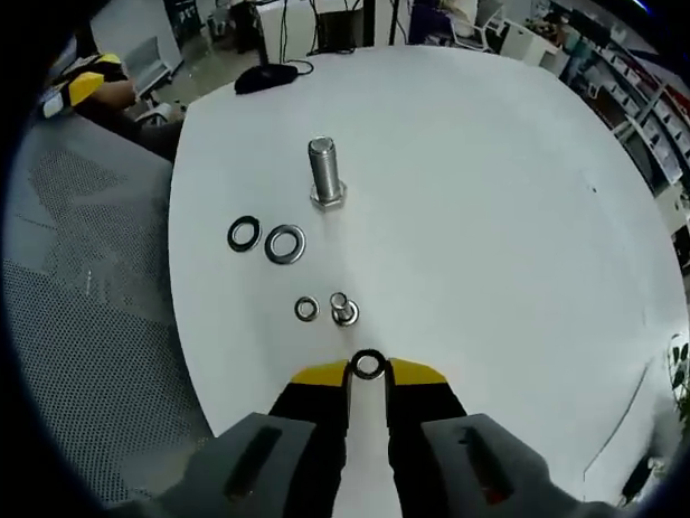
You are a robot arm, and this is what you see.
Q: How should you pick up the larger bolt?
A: Close the gripper around its upright shaft and lift it straight up.
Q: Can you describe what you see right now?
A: My gripper is holding a small ring over a white table where two upright bolts and several washers are laid out, with chairs and shelves in the background.
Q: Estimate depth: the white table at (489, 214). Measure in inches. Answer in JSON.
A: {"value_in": 8.0}
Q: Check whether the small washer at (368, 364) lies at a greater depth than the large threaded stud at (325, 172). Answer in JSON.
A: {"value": false}
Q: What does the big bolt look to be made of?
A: Silvery metal, probably steel
